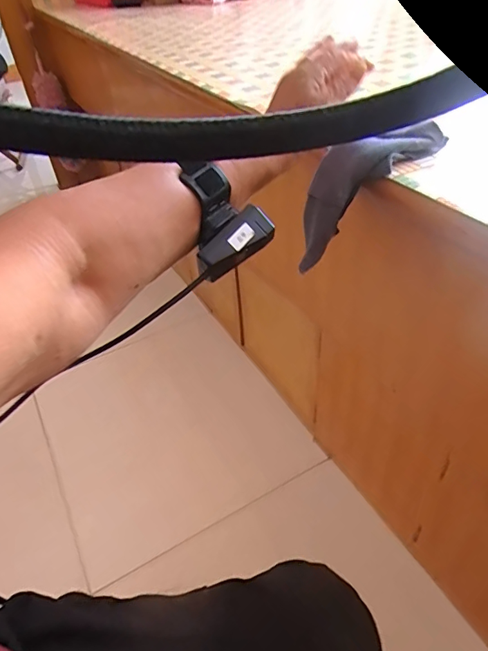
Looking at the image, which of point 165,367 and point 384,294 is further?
point 165,367

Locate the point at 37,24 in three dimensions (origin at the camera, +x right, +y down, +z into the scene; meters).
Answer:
(-0.856, -1.245, 1.901)

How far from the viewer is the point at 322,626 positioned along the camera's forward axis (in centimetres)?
41.5

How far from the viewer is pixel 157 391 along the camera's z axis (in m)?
1.24

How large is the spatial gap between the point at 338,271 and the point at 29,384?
448 millimetres

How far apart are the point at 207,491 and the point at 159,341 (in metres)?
0.43

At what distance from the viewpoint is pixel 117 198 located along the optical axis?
313 millimetres

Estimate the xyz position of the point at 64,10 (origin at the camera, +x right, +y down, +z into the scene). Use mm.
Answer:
(-722, -1262, 1843)

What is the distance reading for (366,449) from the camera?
2.835 feet

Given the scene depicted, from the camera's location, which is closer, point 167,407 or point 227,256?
point 227,256

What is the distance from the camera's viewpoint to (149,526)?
1267 mm

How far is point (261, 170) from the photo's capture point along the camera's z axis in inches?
15.96

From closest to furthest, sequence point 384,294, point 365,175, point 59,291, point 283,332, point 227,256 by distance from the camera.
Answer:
point 59,291
point 227,256
point 365,175
point 384,294
point 283,332

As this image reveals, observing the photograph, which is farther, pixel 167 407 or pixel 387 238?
pixel 167 407

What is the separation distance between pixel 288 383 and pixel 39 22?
1.86m

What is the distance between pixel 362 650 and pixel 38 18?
2.38 m

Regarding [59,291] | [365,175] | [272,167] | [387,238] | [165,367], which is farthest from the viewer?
[165,367]

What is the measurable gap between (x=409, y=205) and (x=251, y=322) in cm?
74.8

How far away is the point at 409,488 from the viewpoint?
77.9cm

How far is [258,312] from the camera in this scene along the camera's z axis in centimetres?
114.6

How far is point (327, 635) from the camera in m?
0.41

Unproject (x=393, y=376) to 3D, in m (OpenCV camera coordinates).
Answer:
(0.212, 0.072, 0.655)

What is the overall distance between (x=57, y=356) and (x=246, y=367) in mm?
993
